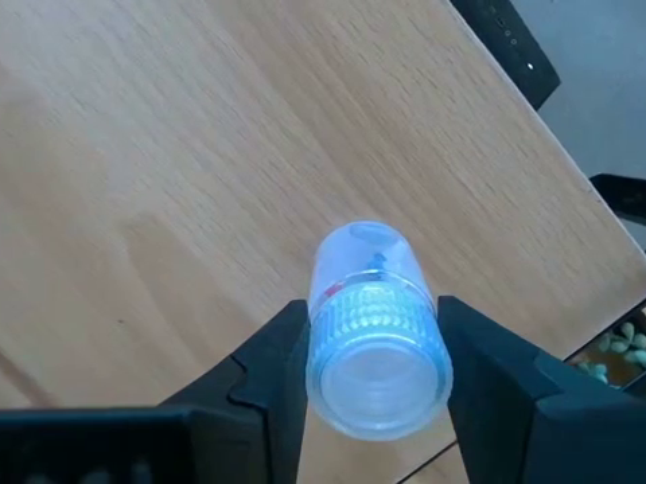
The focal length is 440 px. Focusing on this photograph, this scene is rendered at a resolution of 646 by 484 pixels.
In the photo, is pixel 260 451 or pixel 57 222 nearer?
pixel 260 451

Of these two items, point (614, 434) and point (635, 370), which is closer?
point (614, 434)

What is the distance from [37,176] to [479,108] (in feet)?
0.483

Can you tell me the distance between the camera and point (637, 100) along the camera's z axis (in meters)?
1.036

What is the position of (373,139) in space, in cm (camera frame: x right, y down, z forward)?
(1.6, -3.3, 14.1)

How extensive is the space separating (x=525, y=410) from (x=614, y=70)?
1.252m

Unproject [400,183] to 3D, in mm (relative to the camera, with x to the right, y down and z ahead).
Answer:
(26, -19, 143)

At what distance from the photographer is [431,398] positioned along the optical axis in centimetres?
8.6

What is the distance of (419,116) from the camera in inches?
5.44

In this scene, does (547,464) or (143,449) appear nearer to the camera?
(143,449)

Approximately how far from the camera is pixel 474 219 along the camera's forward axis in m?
0.145

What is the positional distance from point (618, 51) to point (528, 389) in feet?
4.131

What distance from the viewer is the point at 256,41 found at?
0.446 feet

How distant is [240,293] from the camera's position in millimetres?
154

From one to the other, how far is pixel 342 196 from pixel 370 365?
7.2 centimetres

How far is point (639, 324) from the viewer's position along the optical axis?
277 millimetres

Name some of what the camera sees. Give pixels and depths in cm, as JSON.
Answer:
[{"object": "blue bottle", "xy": [368, 291], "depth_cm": 9.4}]

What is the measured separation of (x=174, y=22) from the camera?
0.445ft
